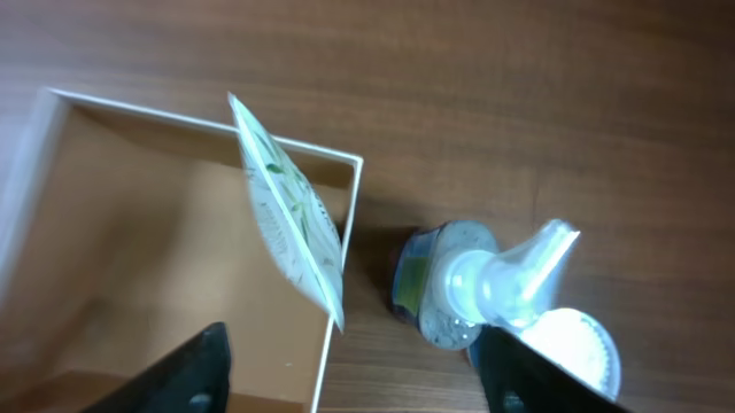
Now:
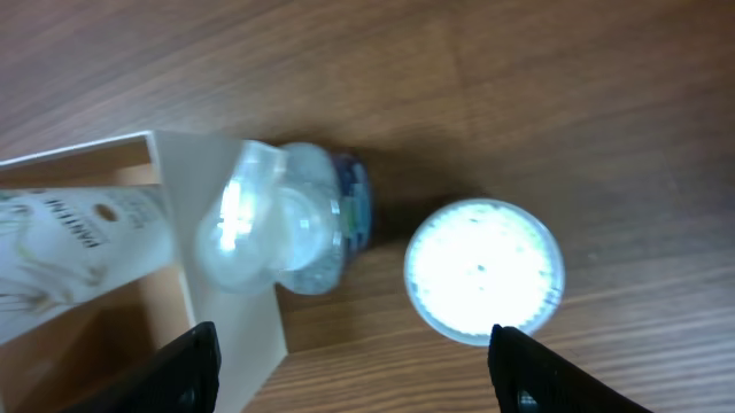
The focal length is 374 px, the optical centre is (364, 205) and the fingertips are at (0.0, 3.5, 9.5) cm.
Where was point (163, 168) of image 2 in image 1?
[356, 196]
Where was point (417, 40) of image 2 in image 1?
[510, 176]
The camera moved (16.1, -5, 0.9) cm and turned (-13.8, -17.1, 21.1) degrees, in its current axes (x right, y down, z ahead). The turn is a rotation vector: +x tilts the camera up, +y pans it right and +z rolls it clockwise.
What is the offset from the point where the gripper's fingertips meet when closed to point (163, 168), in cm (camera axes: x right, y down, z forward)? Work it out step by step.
In image 1: (356, 196)
Lens distortion: small
Corrected for the turn = (356, 196) rotated by (13.8, 17.1, -21.1) degrees = (450, 85)
Disparity in x = 450 - 163 = 287 px
Pixels from centre = 450 - 364 = 86 px
Depth = (focal length · move right - pixels from centre · move ahead) / disparity = (374 · 16.1 - 86 · 0.9) / 287 = (6021.4 - 77.4) / 287 = 5944 / 287 = 20.7 cm
Right of the camera = (x - centre x) · depth / focal length = (163 - 364) · 20.7 / 374 = -11.1 cm
Down from the camera = (y - centre y) · depth / focal length = (168 - 205) · 20.7 / 374 = -2.0 cm
Offset = (right, down, depth) - fingertips = (-11.1, -2.0, 20.7) - (0.0, 3.5, 9.5) = (-11.1, -5.5, 11.2) cm
Would closing now pinch that exact spot? no
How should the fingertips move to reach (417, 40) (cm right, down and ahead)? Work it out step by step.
In image 1: (510, 176)
Lens distortion: small
Corrected for the turn = (510, 176) rotated by (13.8, 17.1, -21.1) degrees = (630, -22)
Disparity in x = 630 - 417 = 213 px
Pixels from centre = 630 - 364 = 266 px
Depth = (focal length · move right - pixels from centre · move ahead) / disparity = (374 · 16.1 - 266 · 0.9) / 213 = (6021.4 - 239.4) / 213 = 5782 / 213 = 27.1 cm
Right of the camera = (x - centre x) · depth / focal length = (417 - 364) · 27.1 / 374 = 3.8 cm
Down from the camera = (y - centre y) · depth / focal length = (40 - 205) · 27.1 / 374 = -12.0 cm
Offset = (right, down, depth) - fingertips = (3.8, -12.0, 27.1) - (0.0, 3.5, 9.5) = (3.8, -15.5, 17.6) cm
Would closing now pinch that exact spot? no
